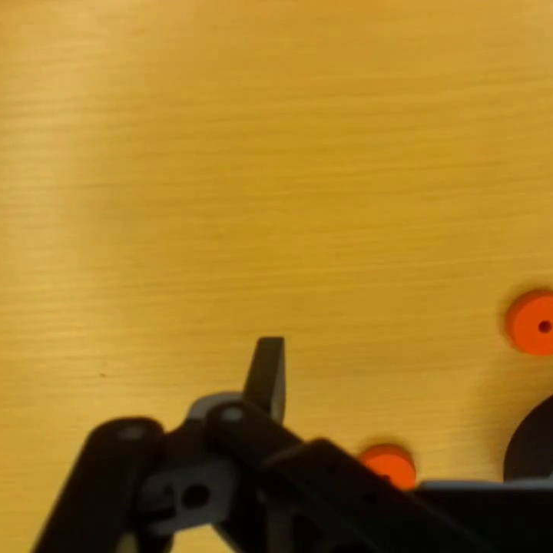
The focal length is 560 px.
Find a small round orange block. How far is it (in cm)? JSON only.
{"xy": [541, 316], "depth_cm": 30.2}
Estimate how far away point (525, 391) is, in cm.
32.8
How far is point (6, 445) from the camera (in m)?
0.343
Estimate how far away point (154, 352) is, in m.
0.322
